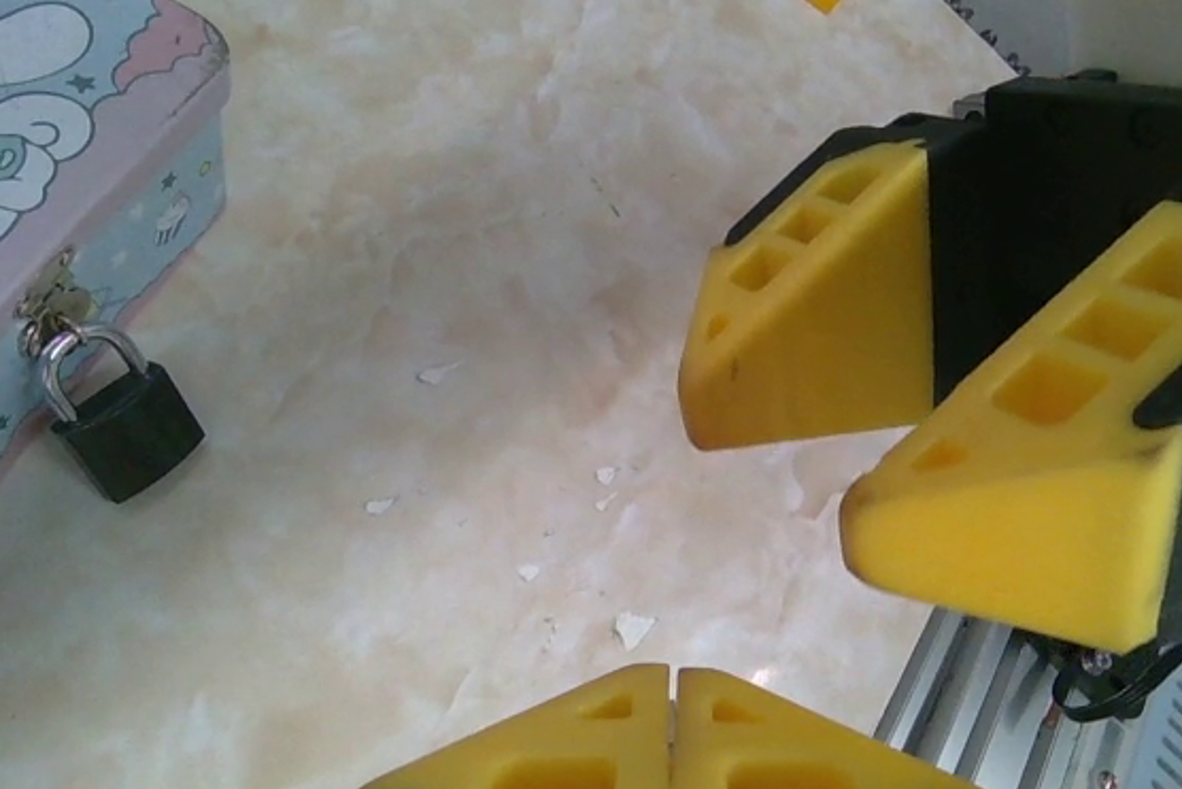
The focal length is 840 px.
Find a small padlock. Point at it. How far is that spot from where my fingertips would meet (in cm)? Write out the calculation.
Where the fingertips would meet: at (673, 712), depth ≈ 9.4 cm
Small padlock: at (134, 430), depth ≈ 23.3 cm
Ahead = object depth − fingertip depth = 23.3 − 9.4 = 13.9 cm
Right of the fingertips ≈ -15.0 cm
Down from the fingertips ≈ -2.8 cm
Total distance = √(ahead² + right² + down²) = √(13.9² + (-15.0)² + (-2.8)²) = 20.6 cm
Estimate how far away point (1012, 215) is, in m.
0.160
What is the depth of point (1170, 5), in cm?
13.3
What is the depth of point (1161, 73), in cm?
14.2
